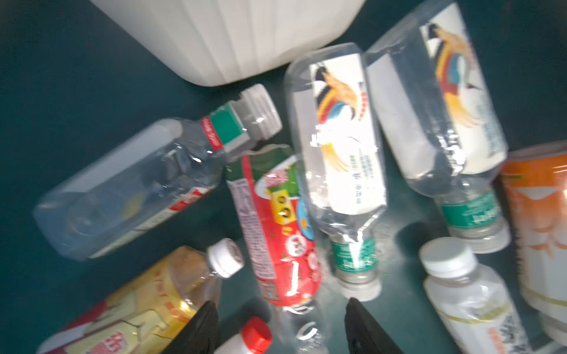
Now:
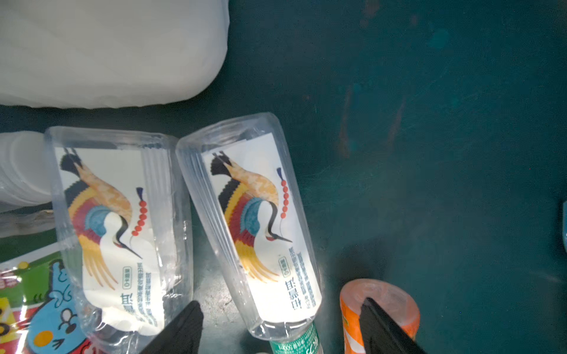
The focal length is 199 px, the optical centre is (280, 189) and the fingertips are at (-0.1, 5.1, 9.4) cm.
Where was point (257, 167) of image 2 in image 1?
[452, 29]
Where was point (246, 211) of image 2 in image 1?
[450, 65]
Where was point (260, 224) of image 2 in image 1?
[459, 76]
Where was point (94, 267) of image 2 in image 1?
[332, 156]
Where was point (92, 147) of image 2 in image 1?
[331, 57]
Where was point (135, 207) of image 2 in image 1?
[358, 98]
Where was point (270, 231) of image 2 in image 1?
[467, 81]
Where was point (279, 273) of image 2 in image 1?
[478, 117]
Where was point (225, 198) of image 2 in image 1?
[437, 57]
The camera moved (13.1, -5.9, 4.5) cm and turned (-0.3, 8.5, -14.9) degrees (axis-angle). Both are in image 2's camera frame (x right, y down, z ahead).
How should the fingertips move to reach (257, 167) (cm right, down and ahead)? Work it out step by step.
In image 1: (452, 29)
Lens distortion: small
Corrected for the turn = (452, 29) rotated by (0.3, -8.5, 14.9) degrees = (437, 87)
Disparity in x = 437 - 257 = 180 px
Pixels from centre = 437 - 280 = 157 px
Depth = (focal length * move right - pixels from centre * move ahead) / disparity = (199 * 13.1 - 157 * 4.5) / 180 = (2606.9 - 706.5) / 180 = 1900.4 / 180 = 10.6 cm
Right of the camera = (x - centre x) * depth / focal length = (257 - 280) * 10.6 / 199 = -1.2 cm
Down from the camera = (y - centre y) * depth / focal length = (167 - 189) * 10.6 / 199 = -1.2 cm
From the fingertips = (right, down, depth) - fingertips = (-1.2, -1.2, 10.6) - (-0.1, 5.1, 9.4) = (-1.1, -6.3, 1.2) cm
Between the fingers? no
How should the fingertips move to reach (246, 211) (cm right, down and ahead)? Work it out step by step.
In image 1: (450, 65)
Lens distortion: small
Corrected for the turn = (450, 65) rotated by (0.3, -8.5, 14.9) degrees = (427, 117)
Disparity in x = 427 - 246 = 181 px
Pixels from centre = 427 - 280 = 147 px
Depth = (focal length * move right - pixels from centre * move ahead) / disparity = (199 * 13.1 - 147 * 4.5) / 181 = (2606.9 - 661.5) / 181 = 1945.4 / 181 = 10.7 cm
Right of the camera = (x - centre x) * depth / focal length = (246 - 280) * 10.7 / 199 = -1.8 cm
Down from the camera = (y - centre y) * depth / focal length = (211 - 189) * 10.7 / 199 = 1.2 cm
From the fingertips = (right, down, depth) - fingertips = (-1.8, 1.2, 10.7) - (-0.1, 5.1, 9.4) = (-1.7, -3.9, 1.3) cm
Between the fingers? no
